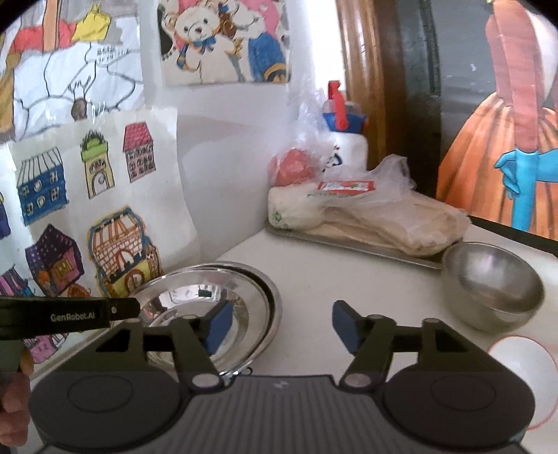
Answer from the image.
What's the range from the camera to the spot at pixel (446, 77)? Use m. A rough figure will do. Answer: 0.45 metres
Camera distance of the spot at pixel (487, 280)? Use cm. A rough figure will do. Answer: 21 centimetres
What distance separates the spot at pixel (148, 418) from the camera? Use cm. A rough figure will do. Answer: 4 centimetres
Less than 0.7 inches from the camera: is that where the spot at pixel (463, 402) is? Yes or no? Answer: No
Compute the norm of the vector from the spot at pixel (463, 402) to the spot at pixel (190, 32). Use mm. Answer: 394 millimetres
